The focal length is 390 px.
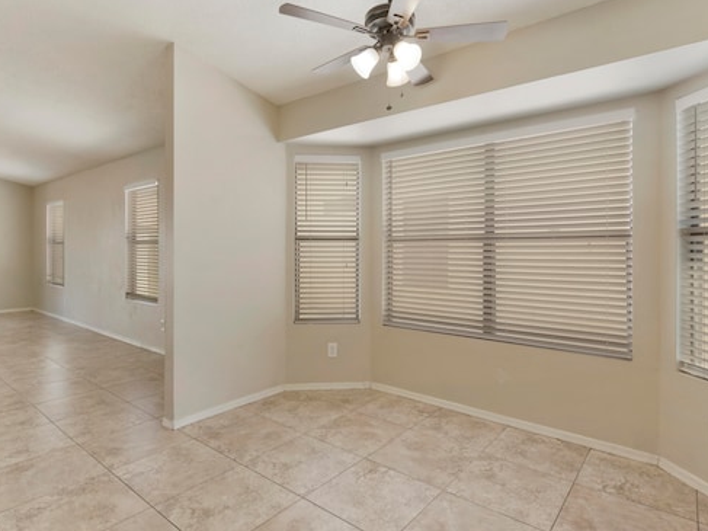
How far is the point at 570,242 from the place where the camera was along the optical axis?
2.82 m

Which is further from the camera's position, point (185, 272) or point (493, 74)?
point (185, 272)

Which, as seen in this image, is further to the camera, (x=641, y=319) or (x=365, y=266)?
(x=365, y=266)

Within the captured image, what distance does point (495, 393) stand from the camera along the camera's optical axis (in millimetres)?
3124

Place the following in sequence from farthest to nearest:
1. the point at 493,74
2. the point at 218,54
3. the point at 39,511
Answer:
the point at 218,54, the point at 493,74, the point at 39,511

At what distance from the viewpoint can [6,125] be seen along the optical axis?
4842 mm

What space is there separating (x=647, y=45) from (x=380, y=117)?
1663 mm

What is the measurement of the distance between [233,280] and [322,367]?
1.22 m

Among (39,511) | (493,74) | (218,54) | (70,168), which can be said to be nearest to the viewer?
(39,511)

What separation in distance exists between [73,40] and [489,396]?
4.18m

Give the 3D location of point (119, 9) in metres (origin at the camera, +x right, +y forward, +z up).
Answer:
(-1.52, 2.52, 1.66)

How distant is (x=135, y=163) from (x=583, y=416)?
5971 mm

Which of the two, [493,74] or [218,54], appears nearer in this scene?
[493,74]

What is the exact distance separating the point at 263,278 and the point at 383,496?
6.88ft

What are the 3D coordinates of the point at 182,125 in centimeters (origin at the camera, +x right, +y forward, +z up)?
(-130, 297, 106)

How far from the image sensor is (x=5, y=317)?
7.56 metres

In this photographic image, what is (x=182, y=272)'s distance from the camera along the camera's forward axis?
3.00m

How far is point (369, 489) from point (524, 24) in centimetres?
290

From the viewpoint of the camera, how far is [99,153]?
561cm

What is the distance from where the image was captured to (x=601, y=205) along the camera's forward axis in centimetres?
269

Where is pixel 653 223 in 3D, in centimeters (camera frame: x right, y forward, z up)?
(192, 252, 27)

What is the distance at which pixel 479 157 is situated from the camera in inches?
126

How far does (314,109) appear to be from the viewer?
136 inches
